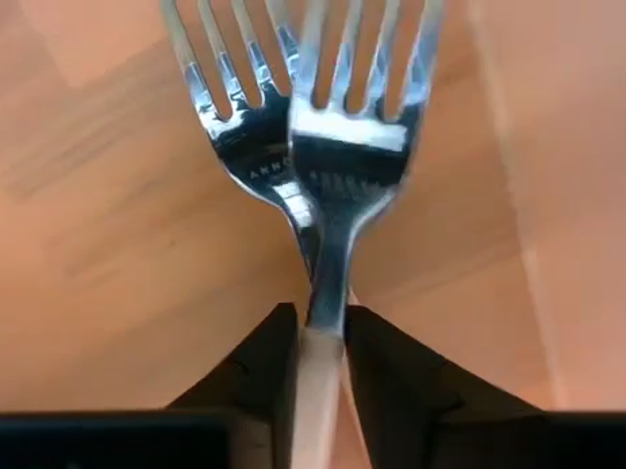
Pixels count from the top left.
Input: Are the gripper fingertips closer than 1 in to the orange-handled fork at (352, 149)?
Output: No.
